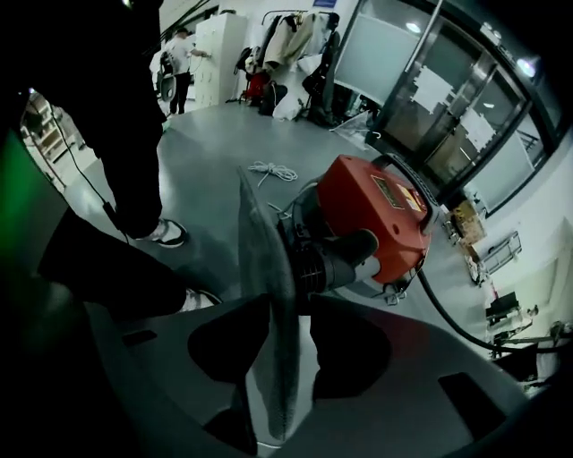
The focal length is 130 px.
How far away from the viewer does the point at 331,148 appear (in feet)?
4.070

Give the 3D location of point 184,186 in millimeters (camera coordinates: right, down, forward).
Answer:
(-565, -234, 623)

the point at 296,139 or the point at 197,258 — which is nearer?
the point at 197,258

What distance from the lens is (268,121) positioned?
130.9cm

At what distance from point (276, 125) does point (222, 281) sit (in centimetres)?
156.4

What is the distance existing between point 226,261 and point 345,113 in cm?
269.0

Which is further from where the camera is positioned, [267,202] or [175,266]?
[267,202]

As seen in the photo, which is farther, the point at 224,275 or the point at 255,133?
the point at 255,133

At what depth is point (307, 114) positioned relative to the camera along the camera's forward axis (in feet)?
5.238

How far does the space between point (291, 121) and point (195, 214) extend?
1.660 meters

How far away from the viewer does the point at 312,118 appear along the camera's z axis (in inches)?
61.81

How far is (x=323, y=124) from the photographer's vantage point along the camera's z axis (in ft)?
5.201

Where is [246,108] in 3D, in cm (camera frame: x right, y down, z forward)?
(-57.3, -167.9, 147.8)

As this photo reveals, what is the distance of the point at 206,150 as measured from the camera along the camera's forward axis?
32.09 inches

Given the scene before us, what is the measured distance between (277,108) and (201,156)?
123.6 centimetres

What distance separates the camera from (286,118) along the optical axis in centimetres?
145.7

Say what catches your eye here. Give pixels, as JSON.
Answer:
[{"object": "vacuum cleaner", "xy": [377, 210]}, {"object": "black hose socket", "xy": [341, 260]}]

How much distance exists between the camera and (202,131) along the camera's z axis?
961 mm
